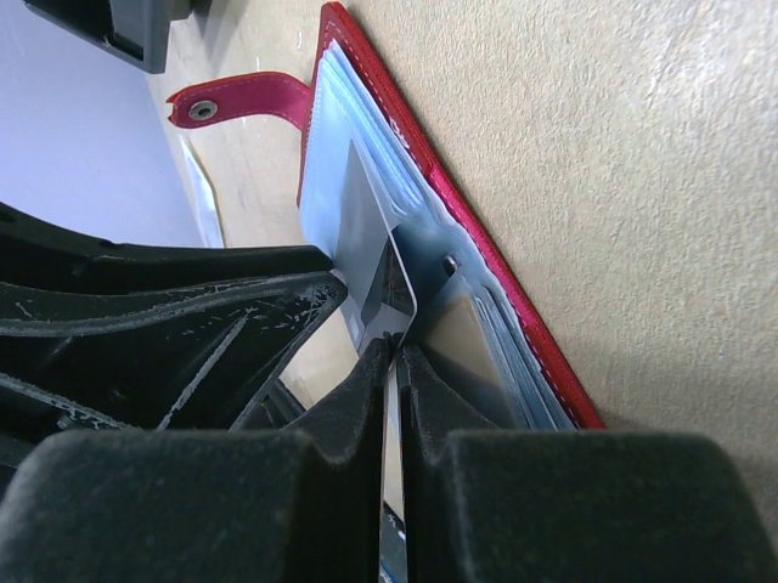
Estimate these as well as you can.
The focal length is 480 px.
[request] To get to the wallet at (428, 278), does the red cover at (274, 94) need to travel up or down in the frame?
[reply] Down.
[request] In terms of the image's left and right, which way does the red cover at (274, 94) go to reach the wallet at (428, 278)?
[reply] Right.
